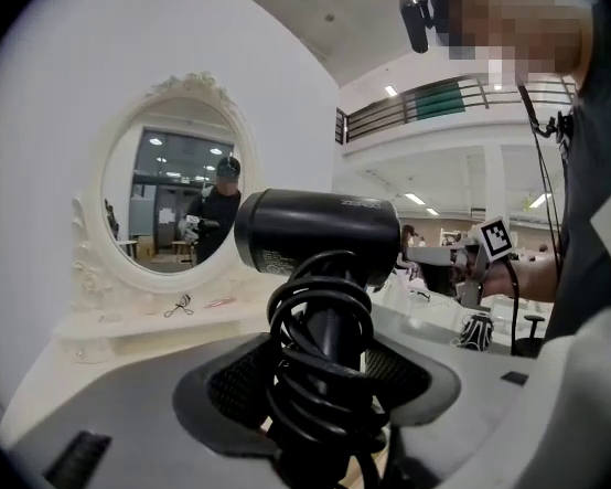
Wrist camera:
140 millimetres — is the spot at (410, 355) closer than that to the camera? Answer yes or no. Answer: Yes.
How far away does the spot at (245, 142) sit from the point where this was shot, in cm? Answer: Roughly 50.9 centimetres.
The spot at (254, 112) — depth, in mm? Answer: Depth: 533 millimetres.
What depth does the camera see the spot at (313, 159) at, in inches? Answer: The depth is 29.3 inches.
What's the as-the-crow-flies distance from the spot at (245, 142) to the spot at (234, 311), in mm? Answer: Best guess: 549 millimetres.
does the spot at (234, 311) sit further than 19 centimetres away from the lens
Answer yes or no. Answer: Yes.
